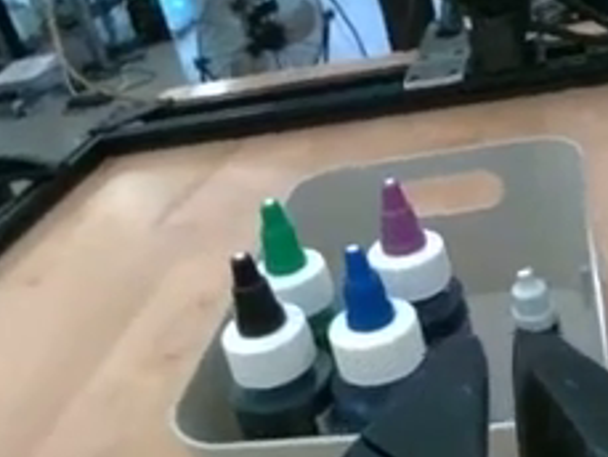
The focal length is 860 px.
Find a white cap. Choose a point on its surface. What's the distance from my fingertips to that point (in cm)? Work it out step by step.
Where the fingertips would meet: pixel (490, 357), depth ≈ 11.0 cm
White cap: pixel (272, 357), depth ≈ 26.4 cm
Forward = object depth - fingertip depth = 26.4 - 11.0 = 15.4 cm
Right of the fingertips ≈ -5.2 cm
Down from the fingertips ≈ 2.7 cm
Straight-line distance = sqrt(forward^2 + right^2 + down^2) = sqrt(15.4^2 + (-5.2)^2 + 2.7^2) = 16.5 cm
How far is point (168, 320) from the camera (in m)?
0.493
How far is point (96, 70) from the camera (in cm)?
421.7
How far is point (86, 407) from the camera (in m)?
0.430
